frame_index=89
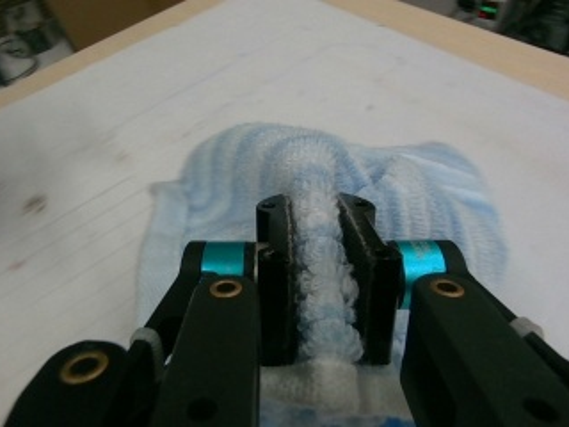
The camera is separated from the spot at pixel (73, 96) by 38 cm.
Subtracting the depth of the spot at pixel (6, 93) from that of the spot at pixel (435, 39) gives -8 cm.
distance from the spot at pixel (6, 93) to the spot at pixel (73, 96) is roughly 10 cm
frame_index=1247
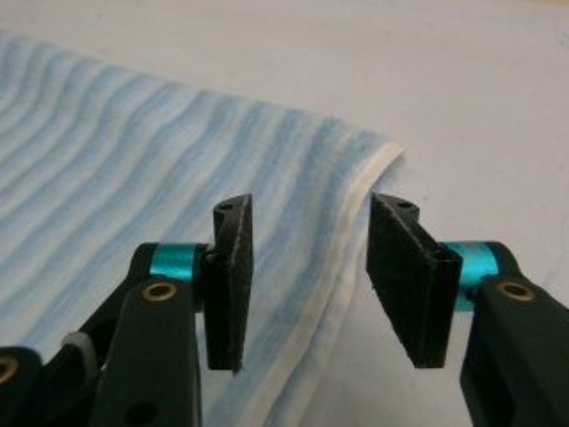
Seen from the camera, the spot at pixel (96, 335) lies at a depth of 7 cm.
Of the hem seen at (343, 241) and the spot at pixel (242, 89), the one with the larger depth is the spot at pixel (242, 89).
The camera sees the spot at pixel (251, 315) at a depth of 14 cm.
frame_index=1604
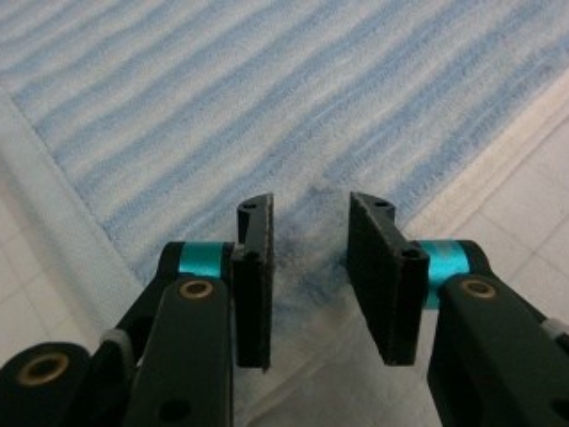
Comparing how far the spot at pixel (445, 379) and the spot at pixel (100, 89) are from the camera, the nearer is the spot at pixel (445, 379).
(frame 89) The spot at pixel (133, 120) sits 33 cm from the camera.
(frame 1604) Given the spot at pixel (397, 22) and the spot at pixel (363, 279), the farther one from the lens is the spot at pixel (397, 22).
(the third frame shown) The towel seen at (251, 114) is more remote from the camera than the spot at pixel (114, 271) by 2 cm.
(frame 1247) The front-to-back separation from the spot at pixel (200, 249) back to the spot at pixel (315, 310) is 5 cm.
